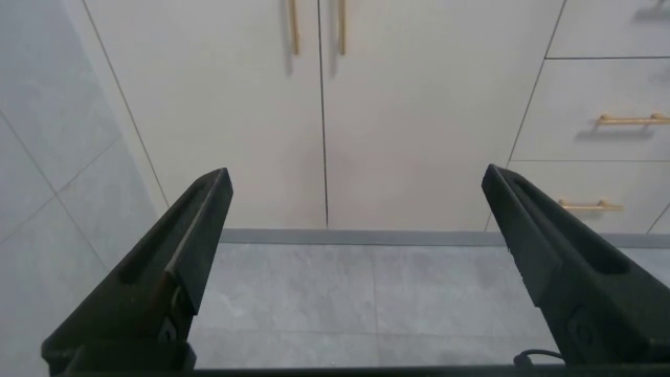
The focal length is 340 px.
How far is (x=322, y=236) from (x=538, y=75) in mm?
665

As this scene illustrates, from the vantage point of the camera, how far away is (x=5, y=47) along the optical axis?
48.6 centimetres

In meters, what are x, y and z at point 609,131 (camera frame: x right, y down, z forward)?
(0.609, -0.136, 0.735)

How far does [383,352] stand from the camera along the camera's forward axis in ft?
2.560

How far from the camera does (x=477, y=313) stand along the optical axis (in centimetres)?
85.1

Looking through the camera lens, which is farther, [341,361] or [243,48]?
[341,361]

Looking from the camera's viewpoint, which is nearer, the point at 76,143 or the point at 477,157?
the point at 76,143

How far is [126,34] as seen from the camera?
613 mm

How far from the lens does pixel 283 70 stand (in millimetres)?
653

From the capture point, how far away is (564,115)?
70.6cm

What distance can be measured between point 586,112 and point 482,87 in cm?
24.6

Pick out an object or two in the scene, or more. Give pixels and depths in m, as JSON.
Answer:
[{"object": "double cabinet doors", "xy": [313, 94], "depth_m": 0.685}]

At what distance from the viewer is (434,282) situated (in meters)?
0.922

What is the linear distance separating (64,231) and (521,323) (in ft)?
3.304

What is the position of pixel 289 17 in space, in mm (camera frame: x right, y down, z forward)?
(-76, -308, 591)

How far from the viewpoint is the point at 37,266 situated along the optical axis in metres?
0.538

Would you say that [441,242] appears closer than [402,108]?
No

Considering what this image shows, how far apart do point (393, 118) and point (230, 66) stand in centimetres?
34.0
